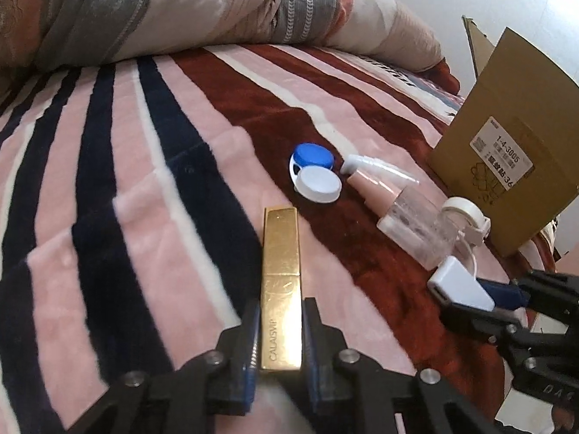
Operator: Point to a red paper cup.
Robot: Not in view
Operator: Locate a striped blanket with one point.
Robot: (141, 211)
